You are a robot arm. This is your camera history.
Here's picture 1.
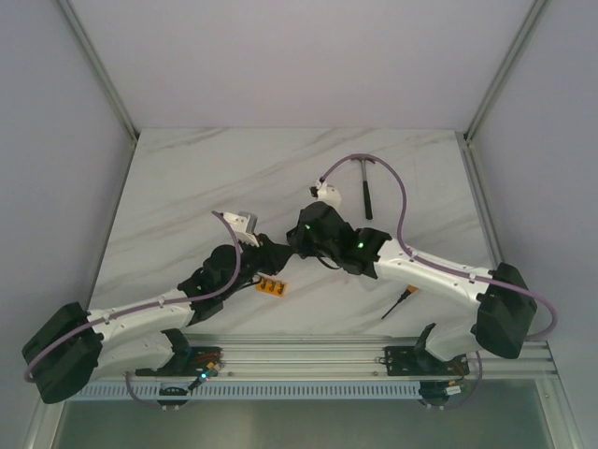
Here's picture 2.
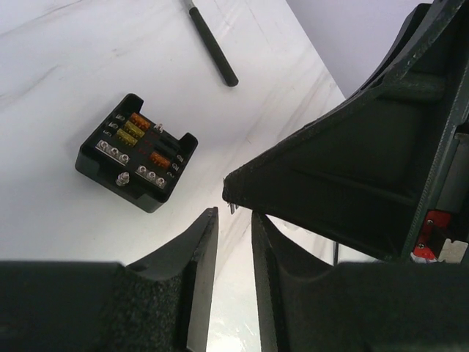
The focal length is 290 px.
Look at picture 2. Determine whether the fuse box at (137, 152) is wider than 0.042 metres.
yes
